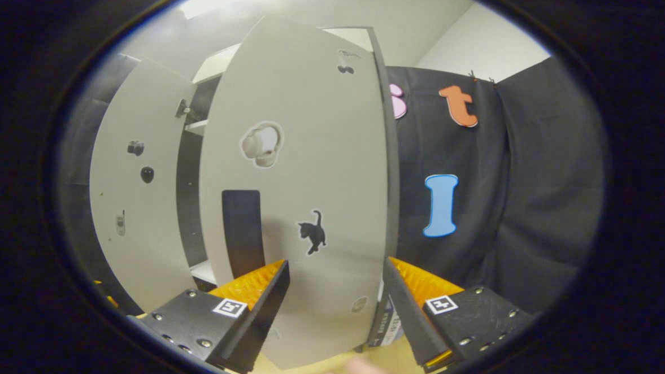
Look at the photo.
<question>Find the real distance, not the image one, between the spot at pixel <403, 296> and the spot at pixel <181, 196>. (Unit: centimetres)</question>
<answer>56.3</answer>
<question>Find the real distance, not the image one, between the spot at pixel <424, 229> and the spot at pixel <287, 220>. (Unit: centimetres)</question>
<answer>74.6</answer>
<question>Find the real distance, not the image one, between the spot at pixel <240, 291> and the spot at pixel <408, 88>. (Unit: centimetres)</question>
<answer>103.4</answer>
<question>From where the camera sits, does the spot at pixel <403, 296> lie nearer than the spot at pixel <408, 88>? (yes/no)</question>
<answer>Yes.</answer>
<question>how much further is the spot at pixel <424, 229> than the spot at pixel <287, 220> from the cam
(Unit: centimetres)</question>
<answer>53.1</answer>
